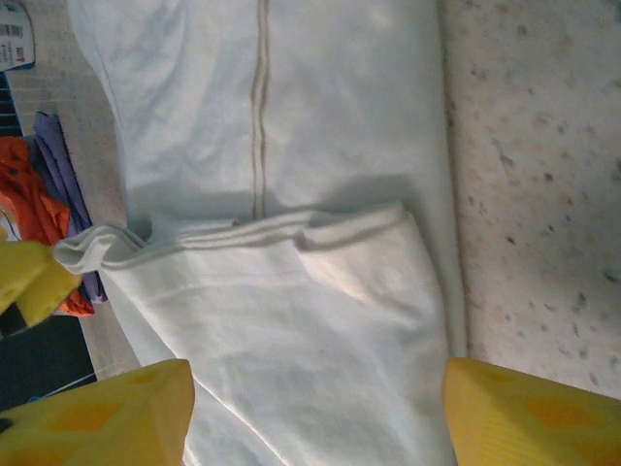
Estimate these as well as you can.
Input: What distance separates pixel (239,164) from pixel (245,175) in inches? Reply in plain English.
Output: I get 0.2 inches.
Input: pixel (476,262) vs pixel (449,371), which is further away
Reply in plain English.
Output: Pixel (476,262), it's more distant.
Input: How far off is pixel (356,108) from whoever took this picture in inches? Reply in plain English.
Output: Close to 4.9 inches.
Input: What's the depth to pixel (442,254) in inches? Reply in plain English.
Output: Pixel (442,254) sits about 4.5 inches away.
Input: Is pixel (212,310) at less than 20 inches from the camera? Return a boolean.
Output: True
